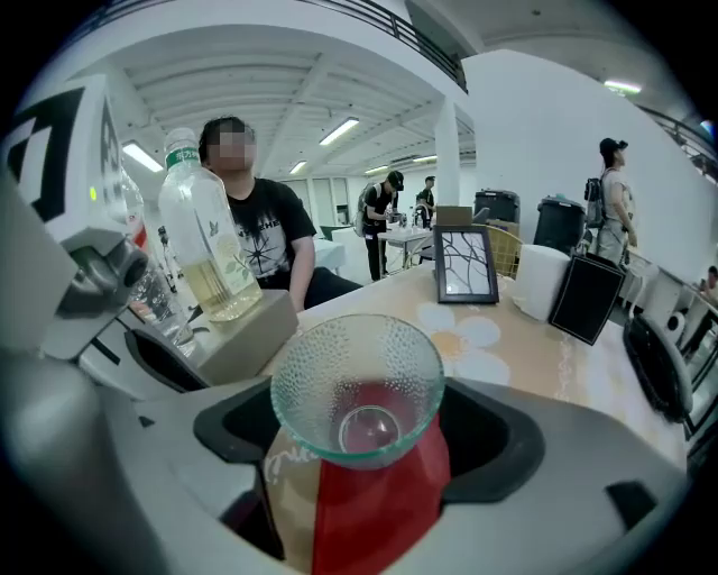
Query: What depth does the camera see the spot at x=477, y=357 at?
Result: ~16.9 cm.
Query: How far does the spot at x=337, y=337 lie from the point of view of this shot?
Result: ~10.4 cm.
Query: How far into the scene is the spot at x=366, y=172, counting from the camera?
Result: ~450.7 cm.
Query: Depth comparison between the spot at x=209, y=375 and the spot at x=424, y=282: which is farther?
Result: The spot at x=424, y=282.
